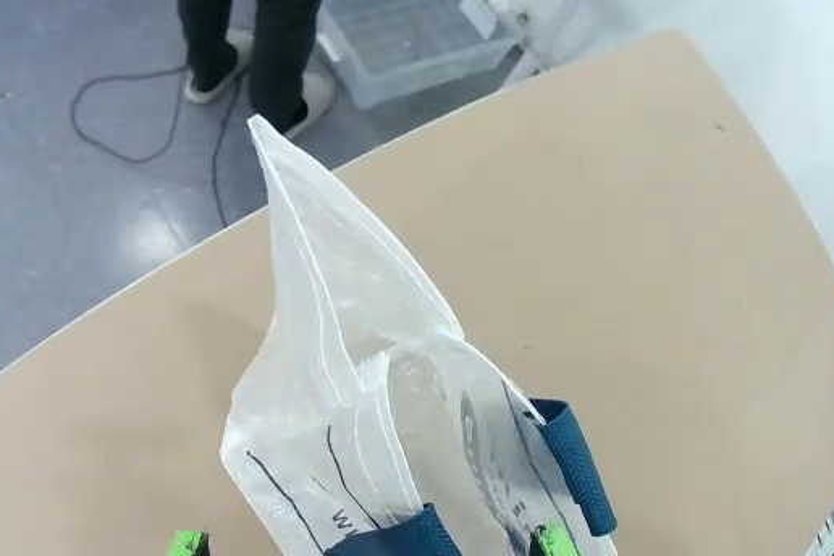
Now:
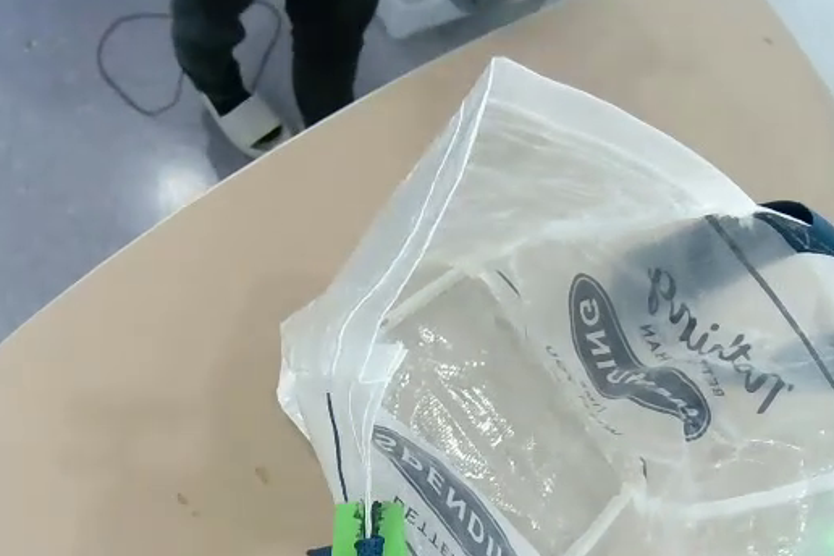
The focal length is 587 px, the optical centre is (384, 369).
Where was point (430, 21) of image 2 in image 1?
[396, 92]
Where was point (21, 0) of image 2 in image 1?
[0, 50]
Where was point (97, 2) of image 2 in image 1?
[72, 57]
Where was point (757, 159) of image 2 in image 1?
[693, 263]
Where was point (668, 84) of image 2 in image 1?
[596, 187]
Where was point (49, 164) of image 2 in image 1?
[14, 221]
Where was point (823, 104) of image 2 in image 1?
[779, 194]
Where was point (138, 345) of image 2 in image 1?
[31, 459]
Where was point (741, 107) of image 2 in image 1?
[680, 207]
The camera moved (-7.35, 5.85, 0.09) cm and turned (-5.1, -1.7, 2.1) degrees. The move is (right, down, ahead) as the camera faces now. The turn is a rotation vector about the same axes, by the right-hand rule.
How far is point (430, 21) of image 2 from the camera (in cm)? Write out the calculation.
In image 1: (396, 92)
Lens distortion: too large to triangulate
Depth by eye ≈ 134.7 cm
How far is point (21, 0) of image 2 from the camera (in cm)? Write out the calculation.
In image 1: (0, 50)
Lens distortion: too large to triangulate
Depth by eye ≈ 118.3 cm
